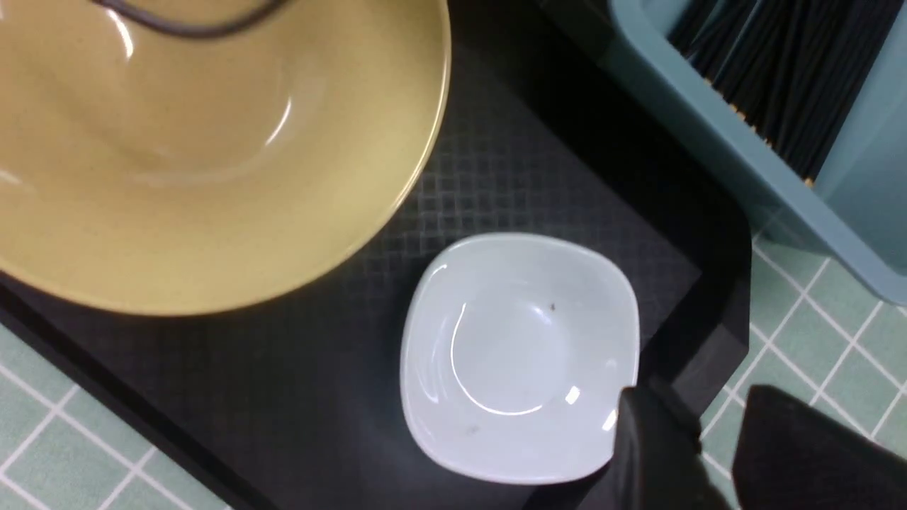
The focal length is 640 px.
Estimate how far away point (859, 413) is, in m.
0.412
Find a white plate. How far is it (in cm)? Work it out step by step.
Pixel: (517, 354)
Edges: (503, 482), (536, 234)
Apparent span = √((536 - 503)² + (482 - 234)²) = 250 px
True span ≈ 12.9 cm
Depth = focal length × true span / apparent span = 640 × 12.9 / 250 = 33.0 cm
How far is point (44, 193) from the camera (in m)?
0.279
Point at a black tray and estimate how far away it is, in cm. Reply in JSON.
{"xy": [213, 397], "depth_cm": 33.2}
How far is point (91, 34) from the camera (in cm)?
31.7
